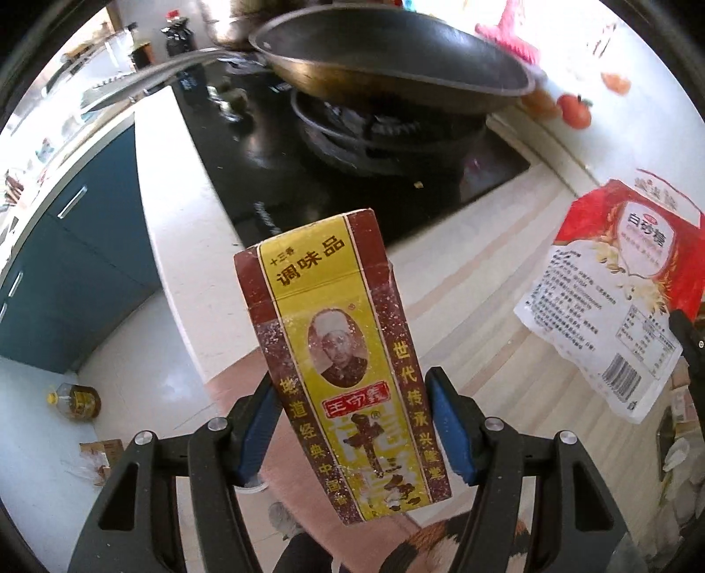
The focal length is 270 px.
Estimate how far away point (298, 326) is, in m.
0.10
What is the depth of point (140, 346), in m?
0.93
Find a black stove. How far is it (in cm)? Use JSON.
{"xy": [287, 160], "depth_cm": 28.3}
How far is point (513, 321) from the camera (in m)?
0.23
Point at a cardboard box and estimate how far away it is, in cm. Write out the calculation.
Pixel: (319, 287)
Edges: (278, 391), (414, 350)
Size in pixels = sqrt((414 - 278)^2 + (391 - 350)^2) = 142 px
True size ≈ 5.5 cm
Depth = focal length * true size / size in pixels = 270 * 5.5 / 142 = 10.5 cm
